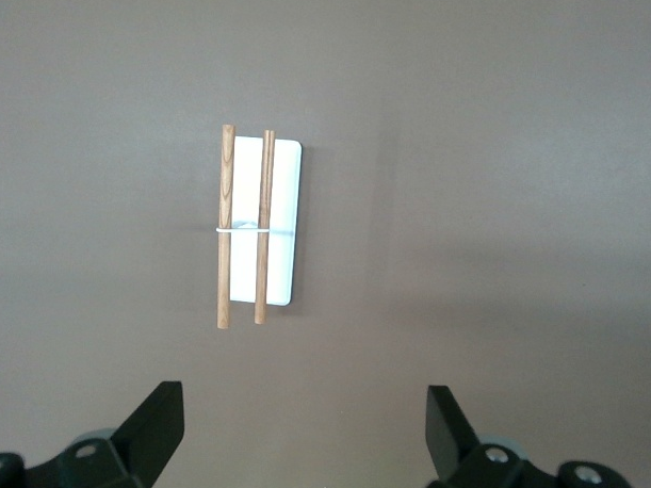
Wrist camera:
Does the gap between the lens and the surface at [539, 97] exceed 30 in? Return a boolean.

False

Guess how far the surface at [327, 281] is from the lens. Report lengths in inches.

24.2 in.

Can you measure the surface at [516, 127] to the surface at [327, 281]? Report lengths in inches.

13.5 in.

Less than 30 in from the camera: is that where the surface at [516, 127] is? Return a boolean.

True

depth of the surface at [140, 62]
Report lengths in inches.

23.3 in.

